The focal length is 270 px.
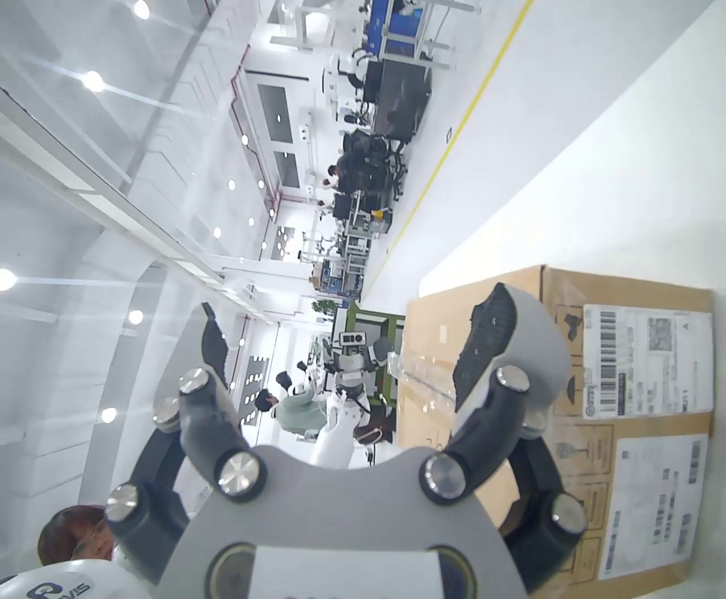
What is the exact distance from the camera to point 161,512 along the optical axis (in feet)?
0.198

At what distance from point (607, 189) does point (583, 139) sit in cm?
8.8

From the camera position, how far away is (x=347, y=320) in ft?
6.648

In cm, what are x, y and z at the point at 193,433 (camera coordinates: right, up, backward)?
(-4.0, -3.5, -6.5)

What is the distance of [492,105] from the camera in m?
1.842

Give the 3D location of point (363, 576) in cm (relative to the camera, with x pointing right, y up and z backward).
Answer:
(0.2, -4.8, -4.2)

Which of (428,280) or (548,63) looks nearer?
(428,280)

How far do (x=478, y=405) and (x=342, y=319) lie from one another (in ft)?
7.174

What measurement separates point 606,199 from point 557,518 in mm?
377

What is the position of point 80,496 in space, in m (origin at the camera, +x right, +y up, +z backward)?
(-4.304, -3.236, -3.803)

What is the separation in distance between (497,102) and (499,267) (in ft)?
6.449

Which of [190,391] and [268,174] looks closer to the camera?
[190,391]

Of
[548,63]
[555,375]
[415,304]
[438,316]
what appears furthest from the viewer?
[548,63]

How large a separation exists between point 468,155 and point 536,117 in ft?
2.649

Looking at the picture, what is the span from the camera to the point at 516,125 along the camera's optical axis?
1.527 metres

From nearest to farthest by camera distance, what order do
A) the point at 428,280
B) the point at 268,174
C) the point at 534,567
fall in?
1. the point at 534,567
2. the point at 428,280
3. the point at 268,174

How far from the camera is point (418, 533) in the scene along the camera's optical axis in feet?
0.161

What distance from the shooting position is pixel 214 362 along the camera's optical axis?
96 mm

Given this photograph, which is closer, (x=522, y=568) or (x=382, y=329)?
(x=522, y=568)

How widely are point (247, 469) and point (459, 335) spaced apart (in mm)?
264

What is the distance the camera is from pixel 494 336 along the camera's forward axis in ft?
0.274

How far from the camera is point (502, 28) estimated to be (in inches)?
69.90

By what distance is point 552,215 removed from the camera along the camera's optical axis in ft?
1.230
